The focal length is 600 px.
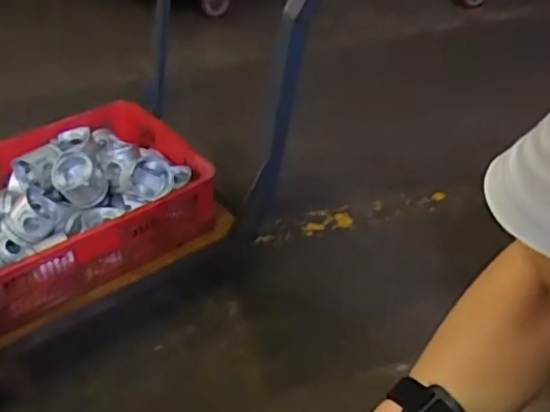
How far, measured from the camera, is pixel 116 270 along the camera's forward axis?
1.249 meters

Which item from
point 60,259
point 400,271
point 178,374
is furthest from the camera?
point 400,271

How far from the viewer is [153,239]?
1.306 metres

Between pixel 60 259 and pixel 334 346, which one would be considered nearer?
pixel 60 259

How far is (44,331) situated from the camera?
1186 millimetres

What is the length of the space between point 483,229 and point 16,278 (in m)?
1.106

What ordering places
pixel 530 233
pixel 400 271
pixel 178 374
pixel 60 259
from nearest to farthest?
pixel 530 233
pixel 60 259
pixel 178 374
pixel 400 271

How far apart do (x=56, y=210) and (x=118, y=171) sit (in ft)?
0.514

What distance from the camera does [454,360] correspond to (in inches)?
15.85

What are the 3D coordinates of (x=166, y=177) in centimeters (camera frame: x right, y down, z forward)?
(-23.1, -6.0, 126.3)

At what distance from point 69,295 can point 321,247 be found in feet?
2.093

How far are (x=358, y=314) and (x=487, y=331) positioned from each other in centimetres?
91.3

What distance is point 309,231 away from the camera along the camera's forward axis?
1.570 m

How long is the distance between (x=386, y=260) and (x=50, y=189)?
2.627 ft

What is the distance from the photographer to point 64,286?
3.866 ft

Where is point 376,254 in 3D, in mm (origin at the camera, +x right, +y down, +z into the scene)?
(250, 120, 1502)

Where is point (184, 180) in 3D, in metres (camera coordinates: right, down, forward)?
(-0.209, -0.058, 1.381)

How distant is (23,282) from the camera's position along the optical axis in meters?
1.129

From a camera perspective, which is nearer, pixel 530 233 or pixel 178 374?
pixel 530 233

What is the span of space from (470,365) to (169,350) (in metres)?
0.963

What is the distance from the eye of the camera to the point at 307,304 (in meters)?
1.312

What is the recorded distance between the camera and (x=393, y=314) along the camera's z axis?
1.300 m

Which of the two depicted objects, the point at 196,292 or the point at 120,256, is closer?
the point at 120,256
